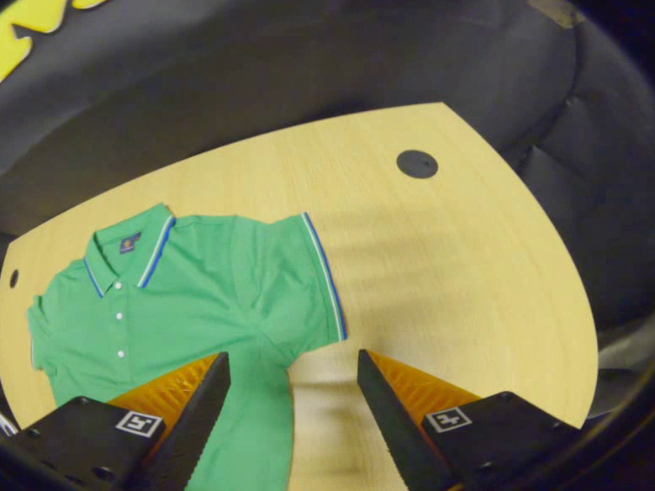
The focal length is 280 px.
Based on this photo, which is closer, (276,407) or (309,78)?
(276,407)

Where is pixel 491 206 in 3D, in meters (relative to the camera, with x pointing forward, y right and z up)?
(0.277, 0.198, 0.050)

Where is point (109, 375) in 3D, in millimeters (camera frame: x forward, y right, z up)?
(203, -245, -180)

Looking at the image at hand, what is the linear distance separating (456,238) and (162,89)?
1.366ft

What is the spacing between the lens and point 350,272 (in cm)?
25.9

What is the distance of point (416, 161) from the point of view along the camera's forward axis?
0.32 metres

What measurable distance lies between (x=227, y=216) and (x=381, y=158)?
0.21m

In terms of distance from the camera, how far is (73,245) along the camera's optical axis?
0.32 metres

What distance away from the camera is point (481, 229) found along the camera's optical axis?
0.27 metres

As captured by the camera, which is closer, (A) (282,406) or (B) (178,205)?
(A) (282,406)

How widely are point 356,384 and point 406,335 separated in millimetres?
65

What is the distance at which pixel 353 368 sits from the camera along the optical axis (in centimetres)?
21.1

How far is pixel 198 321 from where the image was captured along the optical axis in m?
0.24

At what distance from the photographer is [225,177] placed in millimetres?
348

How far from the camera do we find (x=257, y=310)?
248mm

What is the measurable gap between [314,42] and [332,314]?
1.209ft

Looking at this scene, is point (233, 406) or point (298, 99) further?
point (298, 99)
